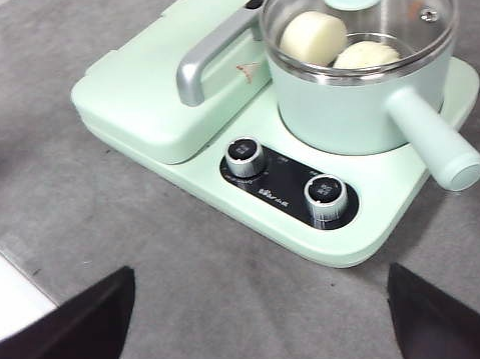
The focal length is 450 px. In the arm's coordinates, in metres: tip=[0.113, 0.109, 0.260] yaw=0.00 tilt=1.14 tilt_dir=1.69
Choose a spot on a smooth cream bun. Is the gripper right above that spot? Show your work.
Smooth cream bun: pixel (313, 36)
Spot straight below the gripper: below the picture
Offset right in the picture ≈ 0.020 m
Offset up in the picture ≈ 0.296 m
Picture right, in the arm's axes = (cos(yaw), sin(yaw)) = (cos(0.00), sin(0.00)) = (1.000, 0.000)
Picture up, in the arm's axes = (-sin(yaw), cos(yaw)) = (0.000, 1.000)
Move = offset right × picture right + offset up × picture up = 0.020 × (1.000, 0.000) + 0.296 × (0.000, 1.000) = (0.020, 0.296) m
Target = tip + move = (0.113, 0.109) + (0.020, 0.296) = (0.133, 0.405) m
Distance to move = √(0.020² + 0.296²) = 0.297 m
Lined up (within 0.02 m)? 0.297 ≥ 0.02, so no
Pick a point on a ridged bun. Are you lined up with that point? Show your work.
Ridged bun: pixel (368, 55)
Spot straight below the gripper: below the picture
Offset right in the picture ≈ 0.063 m
Offset up in the picture ≈ 0.263 m
Picture right, in the arm's axes = (cos(yaw), sin(yaw)) = (cos(0.00), sin(0.00)) = (1.000, 0.000)
Picture up, in the arm's axes = (-sin(yaw), cos(yaw)) = (0.000, 1.000)
Move = offset right × picture right + offset up × picture up = 0.063 × (1.000, 0.000) + 0.263 × (0.000, 1.000) = (0.063, 0.263) m
Target = tip + move = (0.113, 0.109) + (0.063, 0.263) = (0.176, 0.372) m
Distance to move = √(0.063² + 0.263²) = 0.270 m
Lined up (within 0.02 m)? 0.270 ≥ 0.02, so no
